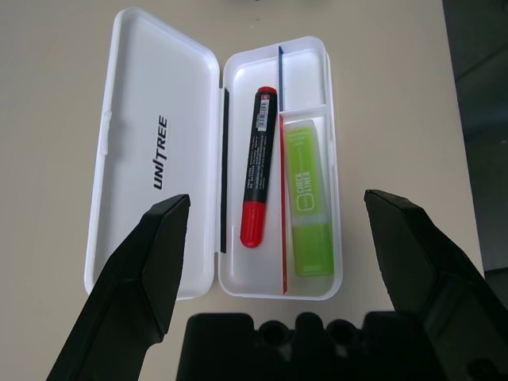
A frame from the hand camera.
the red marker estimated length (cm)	12.5
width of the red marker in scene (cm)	1.8
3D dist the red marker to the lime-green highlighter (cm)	4.2
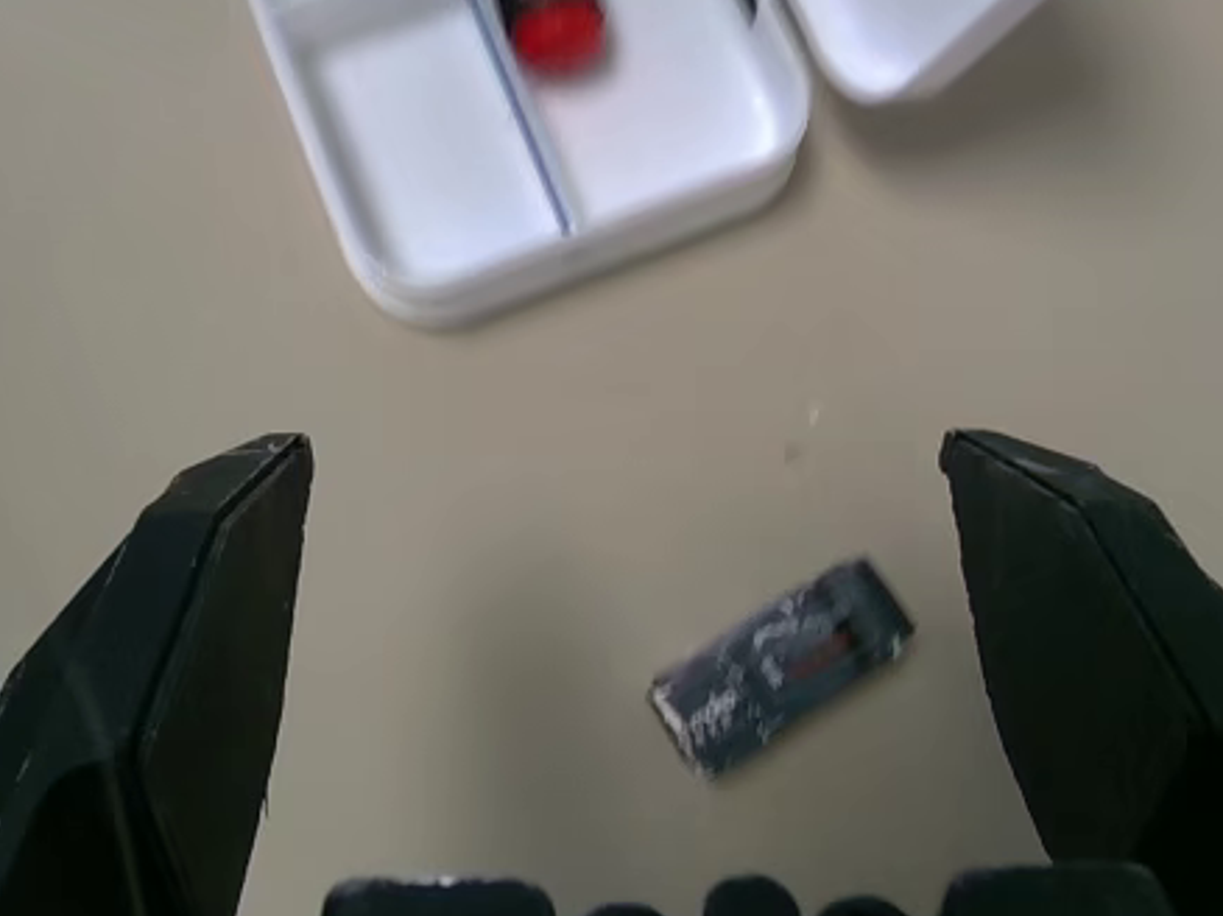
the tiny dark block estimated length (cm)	4.4
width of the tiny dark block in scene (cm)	1.8
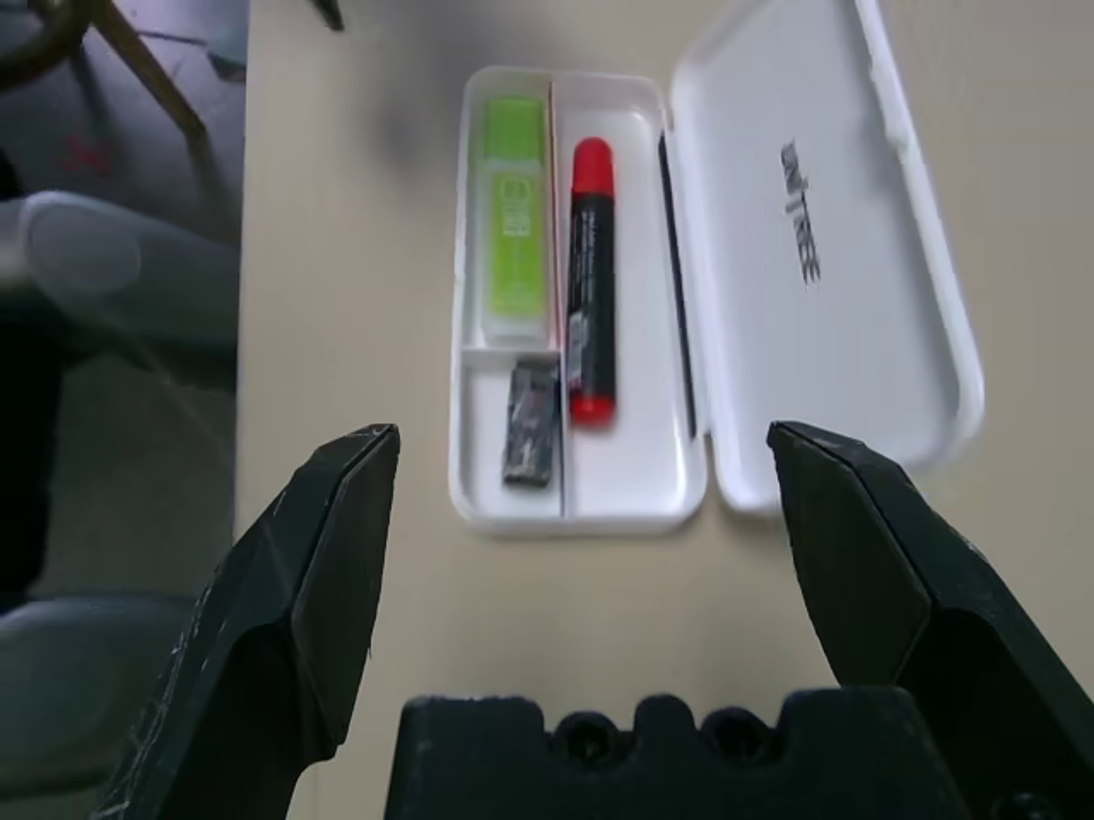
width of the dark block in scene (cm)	1.8
